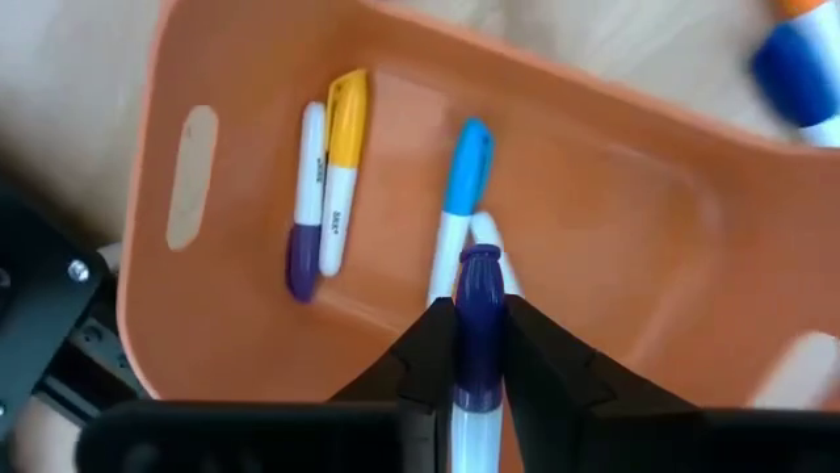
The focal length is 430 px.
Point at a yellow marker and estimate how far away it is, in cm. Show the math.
Pixel: (343, 167)
Edges: (333, 275), (349, 72)
Size in pixels = sqrt((349 - 333)^2 + (275 - 72)^2) = 204 px
True size: about 9.2 cm
Distance = focal length * true size / size in pixels = 430 * 9.2 / 204 = 19.4 cm
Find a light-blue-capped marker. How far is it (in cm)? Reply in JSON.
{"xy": [458, 197], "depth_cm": 17.9}
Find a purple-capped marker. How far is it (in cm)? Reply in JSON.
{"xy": [306, 197], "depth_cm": 19.2}
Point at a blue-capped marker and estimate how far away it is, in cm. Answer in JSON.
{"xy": [478, 327], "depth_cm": 9.4}
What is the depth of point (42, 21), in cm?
19.9
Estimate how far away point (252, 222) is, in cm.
18.7
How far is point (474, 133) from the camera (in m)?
0.173
